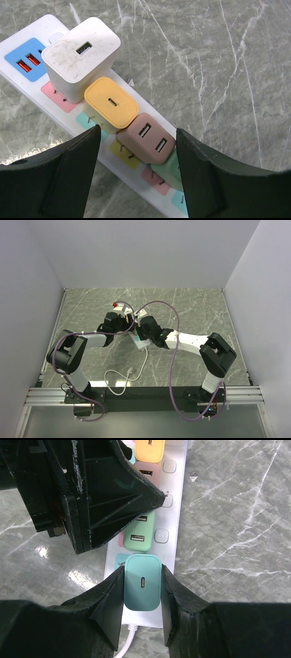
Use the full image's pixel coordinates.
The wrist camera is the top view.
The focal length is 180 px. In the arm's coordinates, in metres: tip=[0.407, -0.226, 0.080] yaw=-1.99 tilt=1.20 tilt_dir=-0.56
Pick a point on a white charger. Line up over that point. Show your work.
White charger: at (79, 57)
Where the gripper would land: (138, 131)
Offset right in the picture: about -0.052 m
Offset up in the picture: about 0.045 m
Picture right, in the arm's axes = (cos(yaw), sin(yaw)) = (cos(-1.99), sin(-1.99)) = (-0.407, -0.913)
Picture up, in the arm's axes = (-sin(yaw), cos(yaw)) = (0.913, -0.407)
Move = offset right * picture right + offset up * picture up = -0.052 * (-0.407, -0.913) + 0.045 * (0.913, -0.407) = (0.062, 0.029) m
New position = tip + move = (0.407, -0.226) + (0.062, 0.029) = (0.469, -0.197) m
Distance to move = sqrt(0.062^2 + 0.029^2) = 0.068 m
Lined up to begin with (within 0.02 m)? 0.068 >= 0.02, so no
